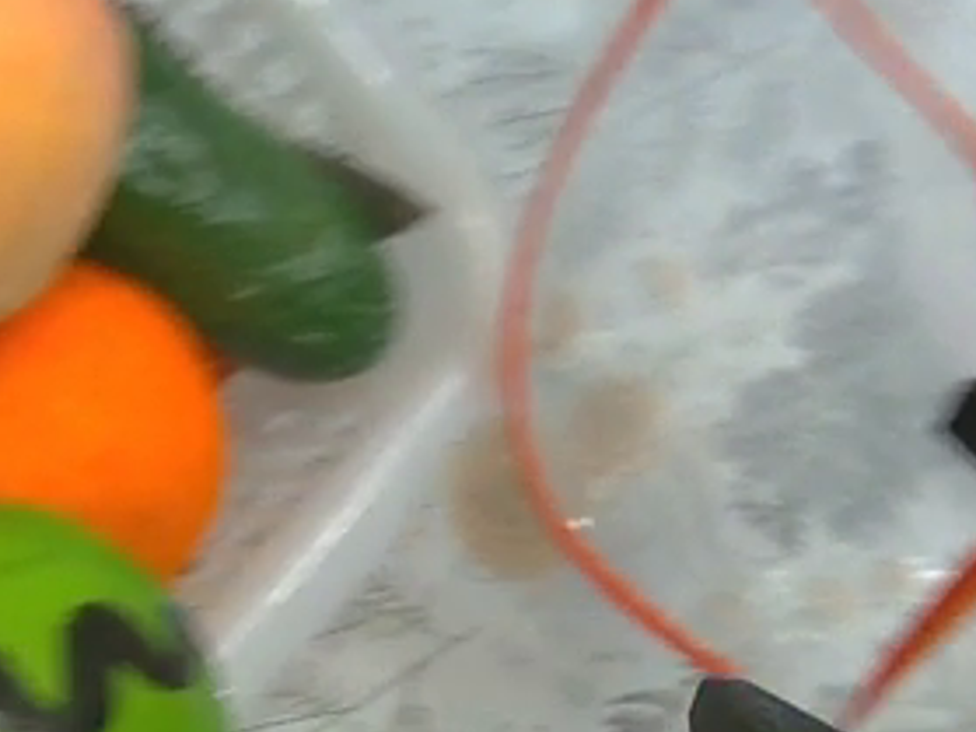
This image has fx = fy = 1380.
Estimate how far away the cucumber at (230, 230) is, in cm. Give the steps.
True span ≈ 3.9 cm
Edge pixels: (179, 308), (289, 142)
Span in the image = √((289 − 179)² + (308 − 142)²) = 199 px
Distance = focal length × true span ÷ span in the image = 1380 × 3.9 ÷ 199 = 27.0 cm
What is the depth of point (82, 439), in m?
0.226
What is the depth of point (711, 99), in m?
0.437
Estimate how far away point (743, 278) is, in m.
0.438
